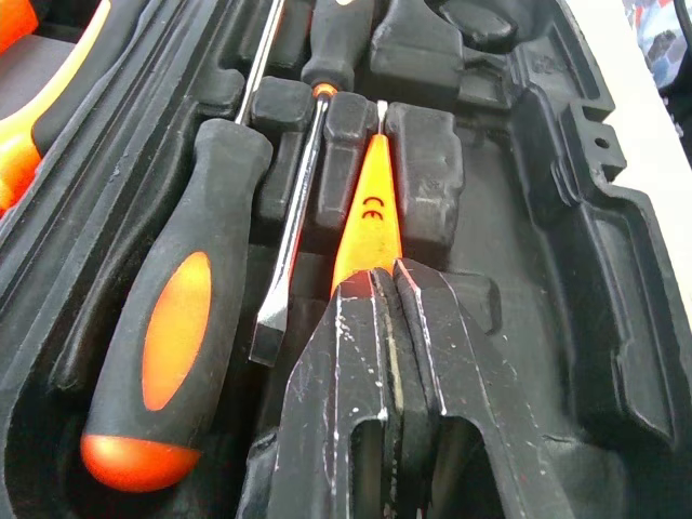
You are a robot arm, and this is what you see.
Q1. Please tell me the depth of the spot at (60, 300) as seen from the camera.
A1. 8.2 cm.

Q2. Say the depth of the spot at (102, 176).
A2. 9.9 cm.

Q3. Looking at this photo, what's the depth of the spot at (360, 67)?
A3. 15.4 cm.

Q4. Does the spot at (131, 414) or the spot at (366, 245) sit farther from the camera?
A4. The spot at (366, 245).

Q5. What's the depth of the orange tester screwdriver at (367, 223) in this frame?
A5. 11.3 cm.

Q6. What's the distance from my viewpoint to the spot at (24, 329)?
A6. 7.8 cm.

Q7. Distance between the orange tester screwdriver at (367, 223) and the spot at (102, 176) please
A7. 6.4 cm.

